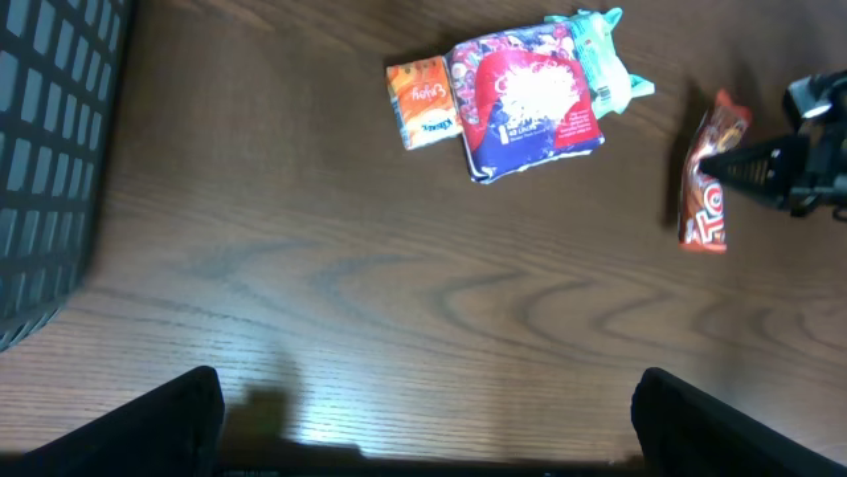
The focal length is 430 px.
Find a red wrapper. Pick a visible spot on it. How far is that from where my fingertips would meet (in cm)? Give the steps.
Where the fingertips would meet: at (422, 391), depth: about 9.5 cm
Red wrapper: at (724, 125), depth: about 47.7 cm
Forward = object depth - fingertip depth = 47.7 - 9.5 = 38.2 cm
Right of the fingertips: about 33.4 cm
Down from the fingertips: about -16.2 cm
Distance = sqrt(forward^2 + right^2 + down^2) = sqrt(38.2^2 + 33.4^2 + (-16.2)^2) = 53.3 cm
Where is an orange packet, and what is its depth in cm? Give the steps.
Position in the image: (418, 81)
Edges: (413, 62), (433, 142)
Apparent size = sqrt((433 - 413)^2 + (142 - 62)^2) = 82 px
Actual size: about 7.3 cm
Distance from the camera = focal length * actual size / apparent size = 430 * 7.3 / 82 = 38.3 cm
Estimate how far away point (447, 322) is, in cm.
43.2
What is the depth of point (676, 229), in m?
0.505
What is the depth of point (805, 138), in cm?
40.0
